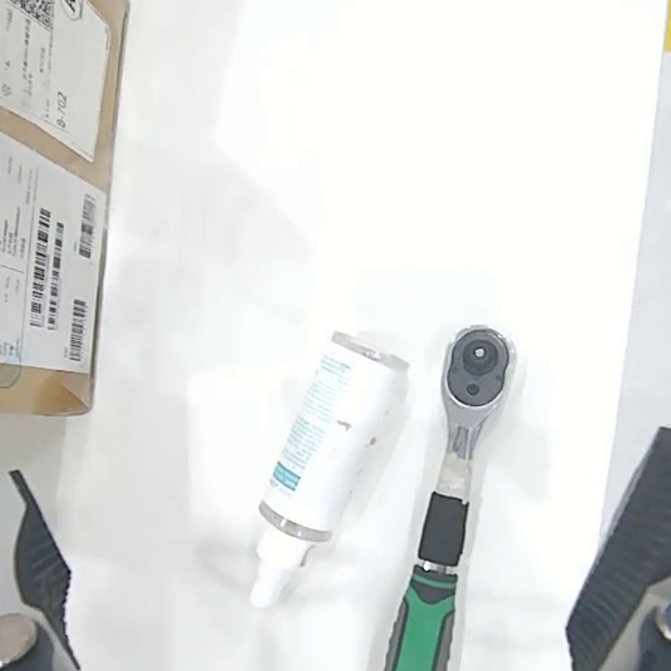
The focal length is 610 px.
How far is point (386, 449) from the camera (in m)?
0.31
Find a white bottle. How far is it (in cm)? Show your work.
Pixel: (359, 383)
Edge pixels: (261, 607), (374, 347)
Size in the image = sqrt((374 - 261)^2 + (607 - 347)^2) = 283 px
Physical size: about 14.1 cm
Depth = focal length * physical size / size in the image = 610 * 14.1 / 283 = 30.4 cm
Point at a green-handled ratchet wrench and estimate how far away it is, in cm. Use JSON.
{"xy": [475, 374], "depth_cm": 28.7}
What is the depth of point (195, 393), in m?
0.33
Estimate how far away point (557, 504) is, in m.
0.29
